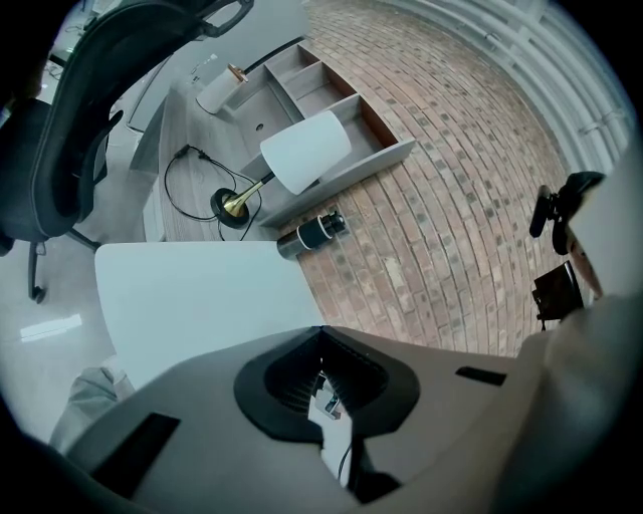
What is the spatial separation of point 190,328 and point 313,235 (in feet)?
1.310

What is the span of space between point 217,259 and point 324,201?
0.440 metres

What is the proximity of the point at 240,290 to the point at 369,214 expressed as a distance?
0.490 meters

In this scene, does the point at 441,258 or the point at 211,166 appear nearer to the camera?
the point at 211,166

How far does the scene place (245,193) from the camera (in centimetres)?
37.7

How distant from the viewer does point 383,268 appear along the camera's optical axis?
1.775ft

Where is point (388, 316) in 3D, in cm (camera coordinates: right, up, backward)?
(27.1, -24.4, -54.5)

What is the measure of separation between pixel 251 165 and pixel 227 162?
0.311 feet

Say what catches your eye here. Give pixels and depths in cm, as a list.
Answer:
- wall (451,202): 44.2 cm

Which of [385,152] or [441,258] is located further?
[441,258]

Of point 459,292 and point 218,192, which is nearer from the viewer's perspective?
point 218,192

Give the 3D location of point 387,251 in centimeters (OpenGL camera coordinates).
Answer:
(25.0, 1.3, -53.3)

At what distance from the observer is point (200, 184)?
336mm

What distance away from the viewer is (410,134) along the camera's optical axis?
462mm

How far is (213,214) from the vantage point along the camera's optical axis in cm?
35.1

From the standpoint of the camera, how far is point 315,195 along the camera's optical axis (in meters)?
0.491

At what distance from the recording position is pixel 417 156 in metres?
0.465

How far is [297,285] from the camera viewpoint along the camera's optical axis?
0.566 metres
